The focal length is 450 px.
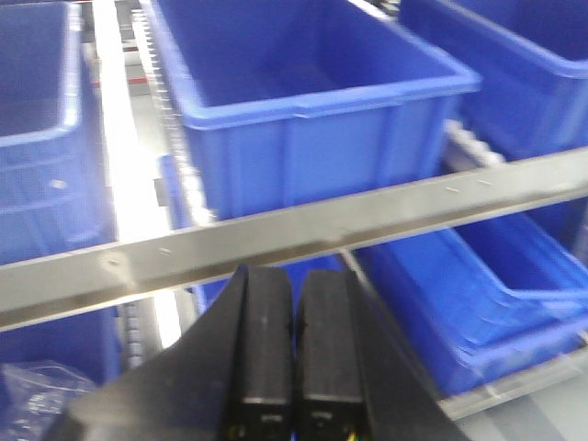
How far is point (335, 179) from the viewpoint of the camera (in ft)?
1.910

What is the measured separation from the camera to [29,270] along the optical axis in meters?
0.505

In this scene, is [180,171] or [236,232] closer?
[236,232]

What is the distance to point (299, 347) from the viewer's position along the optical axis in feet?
0.306

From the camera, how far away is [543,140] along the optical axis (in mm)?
678

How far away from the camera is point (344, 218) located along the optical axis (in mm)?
629

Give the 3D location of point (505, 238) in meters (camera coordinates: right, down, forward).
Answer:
(0.538, 0.093, 1.104)

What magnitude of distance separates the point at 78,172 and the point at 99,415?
455 millimetres

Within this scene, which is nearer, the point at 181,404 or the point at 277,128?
the point at 181,404

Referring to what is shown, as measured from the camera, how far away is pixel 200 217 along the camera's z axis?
1.989ft

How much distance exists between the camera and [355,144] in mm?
560

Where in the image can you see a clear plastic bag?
[37, 400]

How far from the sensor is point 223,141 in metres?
0.492

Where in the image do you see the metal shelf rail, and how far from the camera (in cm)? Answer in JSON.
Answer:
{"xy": [277, 239], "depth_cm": 60.6}

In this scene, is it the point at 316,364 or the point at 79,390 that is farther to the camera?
the point at 79,390

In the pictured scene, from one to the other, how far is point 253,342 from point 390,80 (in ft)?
2.200

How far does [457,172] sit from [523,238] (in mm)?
514

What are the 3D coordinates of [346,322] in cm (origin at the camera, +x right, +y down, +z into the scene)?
(1.4, 2.6, 9.7)

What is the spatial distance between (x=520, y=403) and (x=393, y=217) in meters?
1.101
